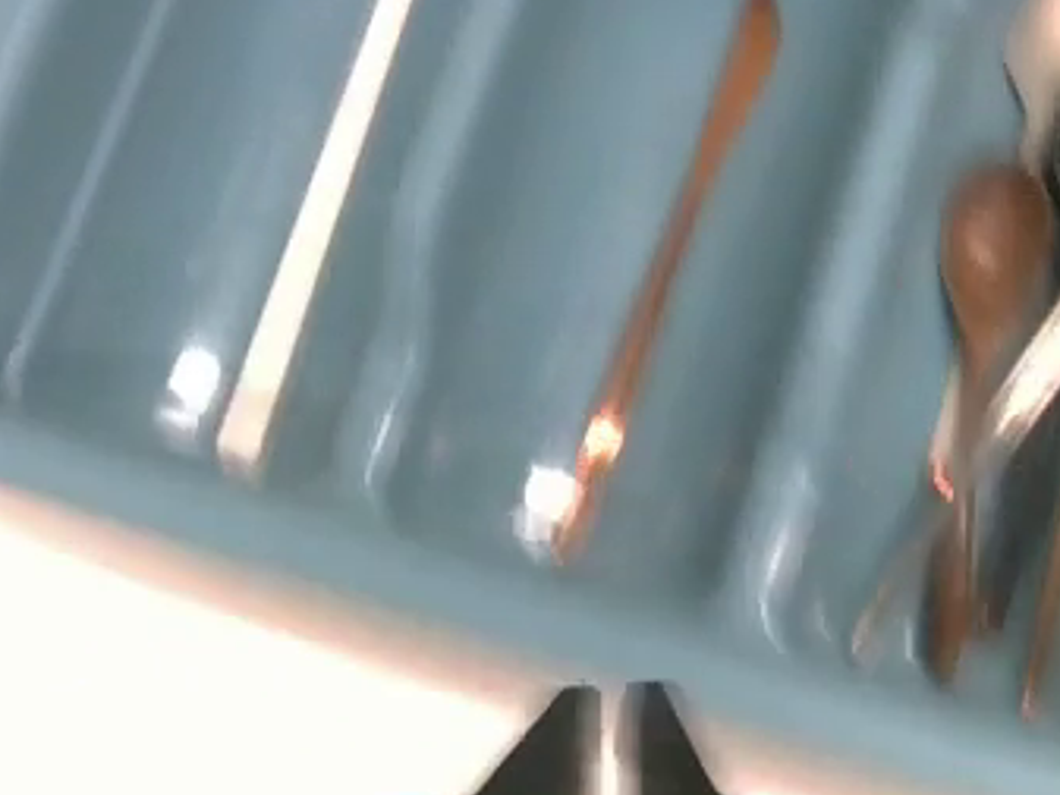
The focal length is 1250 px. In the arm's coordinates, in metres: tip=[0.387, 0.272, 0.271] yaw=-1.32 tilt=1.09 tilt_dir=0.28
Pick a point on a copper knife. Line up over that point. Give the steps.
Copper knife: pixel (718, 130)
Going straight down, the gripper lands at: (695, 775)
Gap right in the image ≈ 0.013 m
Gap up in the image ≈ 0.208 m
Image right, in the arm's axes = (cos(yaw), sin(yaw)) = (cos(-1.32), sin(-1.32)) = (0.248, -0.969)
Image up, in the arm's axes = (-sin(yaw), cos(yaw)) = (0.969, 0.248)
Move = gap right × image right + gap up × image up = 0.013 × (0.248, -0.969) + 0.208 × (0.969, 0.248) = (0.205, 0.039) m
Goal = tip + move = (0.387, 0.272) + (0.205, 0.039) = (0.592, 0.311) m
Length of the move = √(0.205² + 0.039²) = 0.209 m
Lined up to begin with (within 0.02 m)? 0.209 ≥ 0.02, so no
